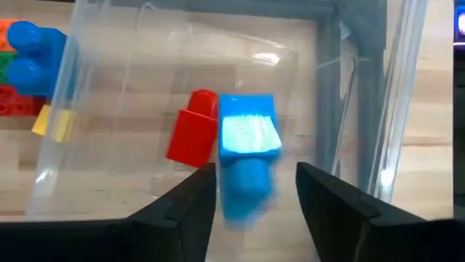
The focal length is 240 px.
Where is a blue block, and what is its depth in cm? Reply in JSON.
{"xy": [38, 42], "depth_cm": 20.5}
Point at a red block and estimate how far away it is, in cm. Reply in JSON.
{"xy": [18, 105], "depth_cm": 23.4}
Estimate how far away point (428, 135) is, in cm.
30.9
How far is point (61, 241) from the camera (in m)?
0.04
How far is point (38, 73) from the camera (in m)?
0.20
